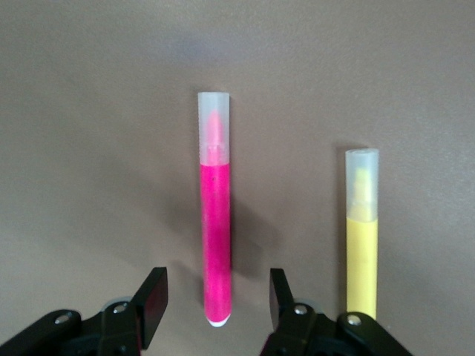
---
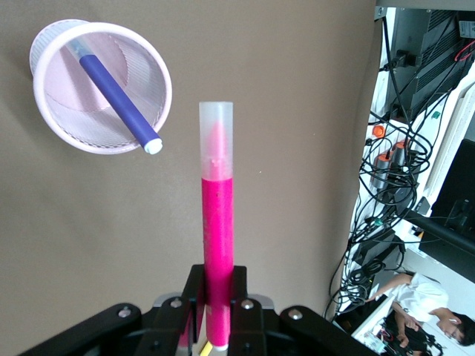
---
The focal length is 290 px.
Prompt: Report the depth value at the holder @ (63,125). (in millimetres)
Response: roughly 206 millimeters

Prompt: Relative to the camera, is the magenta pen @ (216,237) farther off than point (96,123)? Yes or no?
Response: no

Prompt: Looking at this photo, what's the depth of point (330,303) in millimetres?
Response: roughly 1048 millimeters

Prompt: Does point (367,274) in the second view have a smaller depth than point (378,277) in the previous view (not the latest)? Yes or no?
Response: no

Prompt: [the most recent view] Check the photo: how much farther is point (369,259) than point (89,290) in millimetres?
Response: roughly 622 millimeters

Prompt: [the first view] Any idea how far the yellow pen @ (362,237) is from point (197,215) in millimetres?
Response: roughly 89 millimeters

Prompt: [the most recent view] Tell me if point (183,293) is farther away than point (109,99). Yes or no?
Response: no

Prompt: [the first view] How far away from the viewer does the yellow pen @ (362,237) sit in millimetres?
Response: roughly 148 millimeters

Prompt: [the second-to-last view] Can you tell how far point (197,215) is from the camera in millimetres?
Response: roughly 163 millimeters

